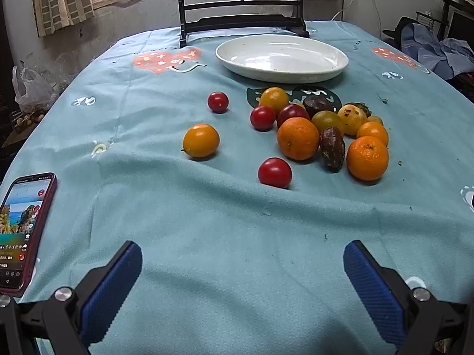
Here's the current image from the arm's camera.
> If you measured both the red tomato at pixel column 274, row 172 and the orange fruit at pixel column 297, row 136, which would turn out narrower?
red tomato
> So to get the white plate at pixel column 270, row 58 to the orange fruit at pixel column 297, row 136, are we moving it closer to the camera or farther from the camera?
closer
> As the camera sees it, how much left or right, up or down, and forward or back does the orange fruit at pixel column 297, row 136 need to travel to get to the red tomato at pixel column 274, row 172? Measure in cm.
left 2.5; down 3.5; back 1.9
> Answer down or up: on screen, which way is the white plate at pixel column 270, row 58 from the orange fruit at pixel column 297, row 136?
up
